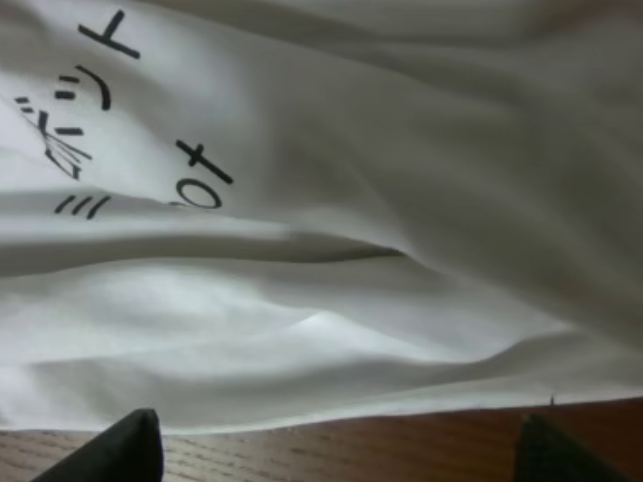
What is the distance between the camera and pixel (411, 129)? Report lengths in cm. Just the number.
14.9
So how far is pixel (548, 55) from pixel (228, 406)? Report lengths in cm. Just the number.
13.4
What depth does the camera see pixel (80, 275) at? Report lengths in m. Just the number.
0.144
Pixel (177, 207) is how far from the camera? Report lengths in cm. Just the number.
14.9
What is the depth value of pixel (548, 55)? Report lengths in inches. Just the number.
5.9
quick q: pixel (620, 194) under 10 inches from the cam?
yep
